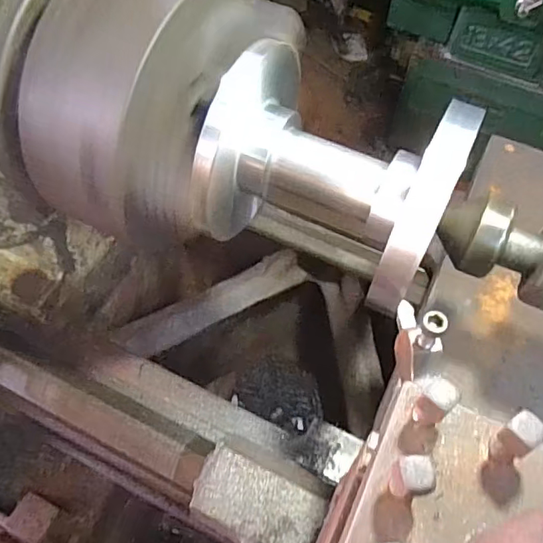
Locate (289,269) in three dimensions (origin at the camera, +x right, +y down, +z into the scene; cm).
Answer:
(2.4, -0.2, 73.6)

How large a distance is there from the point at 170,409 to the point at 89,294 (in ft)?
0.641

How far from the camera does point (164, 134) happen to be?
0.390 metres

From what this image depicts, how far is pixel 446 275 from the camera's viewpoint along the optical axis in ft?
1.746

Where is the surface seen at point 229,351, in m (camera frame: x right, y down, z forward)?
(-0.065, 0.124, 0.822)

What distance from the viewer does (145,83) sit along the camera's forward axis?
34.8 cm

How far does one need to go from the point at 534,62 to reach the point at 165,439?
1.628 meters

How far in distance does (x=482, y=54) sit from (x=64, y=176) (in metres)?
1.637

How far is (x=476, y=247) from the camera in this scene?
1.219 feet

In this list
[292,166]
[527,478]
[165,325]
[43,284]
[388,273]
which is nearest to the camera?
[527,478]

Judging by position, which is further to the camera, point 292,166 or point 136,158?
point 292,166

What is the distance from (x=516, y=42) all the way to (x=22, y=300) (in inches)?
63.35

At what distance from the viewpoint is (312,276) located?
74.2 centimetres

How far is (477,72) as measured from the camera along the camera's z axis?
170.5 centimetres

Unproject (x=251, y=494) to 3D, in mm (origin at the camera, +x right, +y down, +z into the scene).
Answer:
(-17, 190, 455)

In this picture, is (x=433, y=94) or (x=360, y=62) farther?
(x=360, y=62)

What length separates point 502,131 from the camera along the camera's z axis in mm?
1773

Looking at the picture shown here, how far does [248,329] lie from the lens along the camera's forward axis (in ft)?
2.690

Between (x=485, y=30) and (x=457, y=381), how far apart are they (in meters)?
1.499

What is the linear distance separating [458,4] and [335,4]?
1.082 metres

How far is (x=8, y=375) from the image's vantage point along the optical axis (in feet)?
1.776

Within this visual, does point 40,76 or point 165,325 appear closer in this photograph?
point 40,76

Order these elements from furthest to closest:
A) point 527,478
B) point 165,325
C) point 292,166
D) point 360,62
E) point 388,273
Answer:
point 360,62, point 165,325, point 292,166, point 388,273, point 527,478
